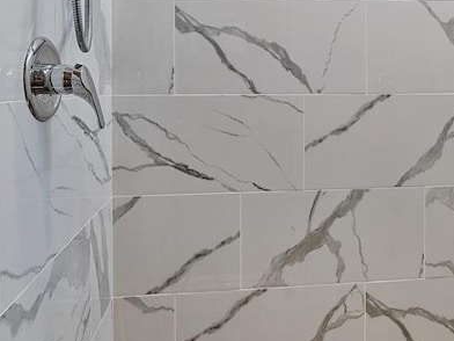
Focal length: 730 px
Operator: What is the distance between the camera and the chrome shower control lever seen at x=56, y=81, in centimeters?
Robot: 125.1
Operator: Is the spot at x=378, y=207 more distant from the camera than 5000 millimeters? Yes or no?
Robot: no
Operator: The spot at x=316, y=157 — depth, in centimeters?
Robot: 208.0
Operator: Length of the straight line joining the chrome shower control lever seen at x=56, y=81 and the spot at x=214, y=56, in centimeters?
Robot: 80.9
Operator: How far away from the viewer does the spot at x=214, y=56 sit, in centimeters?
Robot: 202.3
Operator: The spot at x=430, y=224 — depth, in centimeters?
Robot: 215.0
